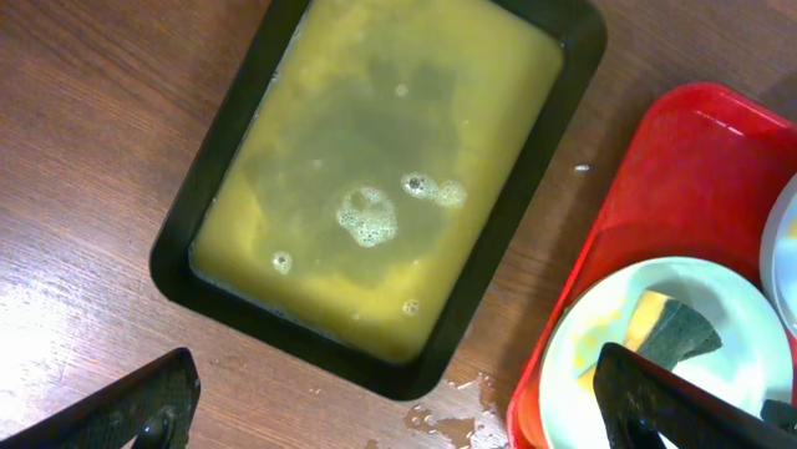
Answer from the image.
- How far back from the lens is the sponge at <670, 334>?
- ~10.6 inches
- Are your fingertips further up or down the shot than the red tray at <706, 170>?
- down
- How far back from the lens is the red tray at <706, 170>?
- ~11.8 inches
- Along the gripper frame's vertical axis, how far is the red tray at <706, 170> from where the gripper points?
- 0.9 inches down
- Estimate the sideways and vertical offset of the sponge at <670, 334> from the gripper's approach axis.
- 7.2 inches right, then 4.4 inches down
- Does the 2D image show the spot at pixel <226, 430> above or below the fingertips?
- below
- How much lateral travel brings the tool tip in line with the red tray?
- 9.0 inches right
